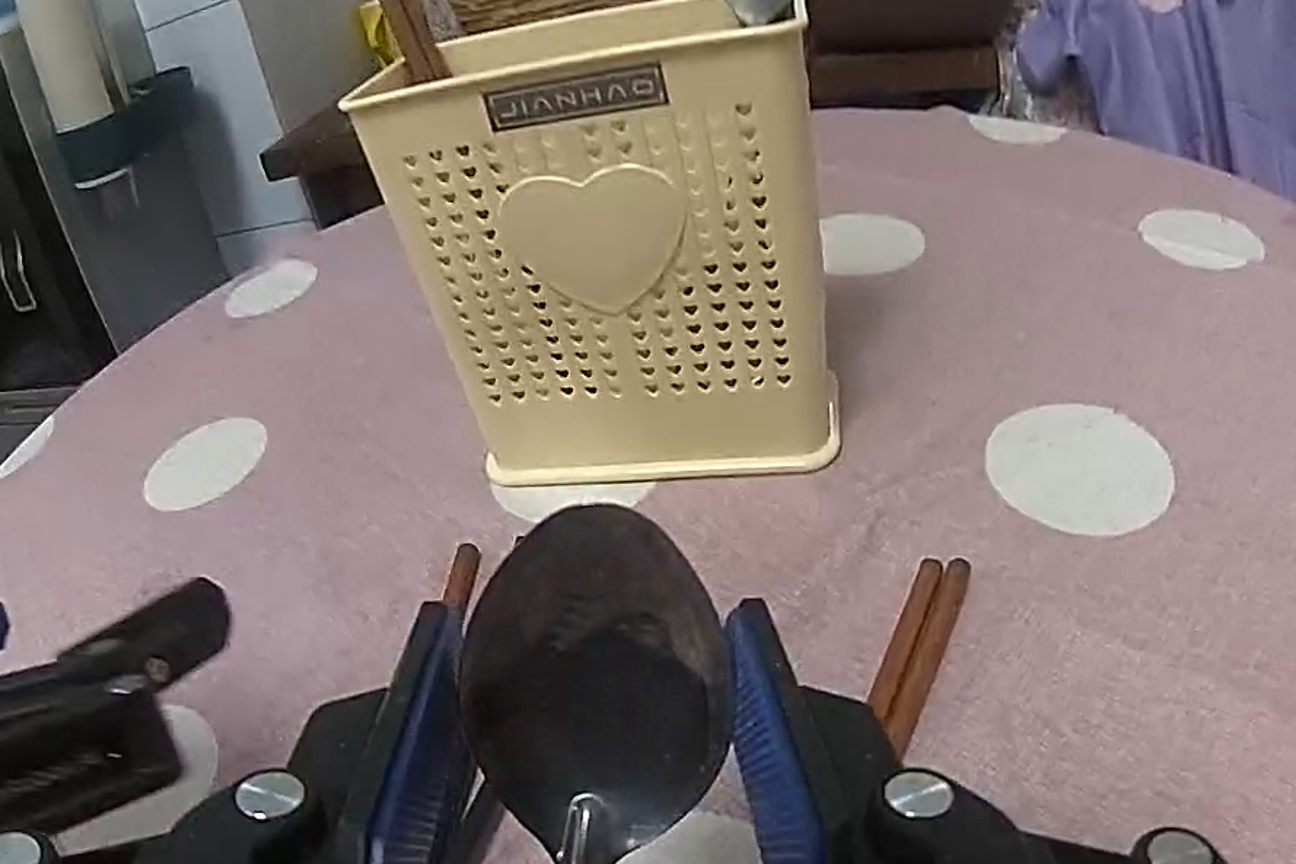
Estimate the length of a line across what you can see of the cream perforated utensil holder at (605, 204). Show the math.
Real span ≈ 13.0 cm
Edges: (410, 261), (817, 227)
Apparent span = √((817 - 410)² + (261 - 227)²) = 408 px
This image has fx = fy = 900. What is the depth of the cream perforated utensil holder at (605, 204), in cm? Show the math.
Distance from the camera = focal length × real span / apparent span = 900 × 13.0 / 408 = 28.7 cm
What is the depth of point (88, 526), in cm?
38.2
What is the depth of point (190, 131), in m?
1.03
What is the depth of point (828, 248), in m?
0.44
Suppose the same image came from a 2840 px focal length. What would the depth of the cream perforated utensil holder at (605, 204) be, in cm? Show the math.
Distance from the camera = focal length × real span / apparent span = 2840 × 13.0 / 408 = 90.5 cm
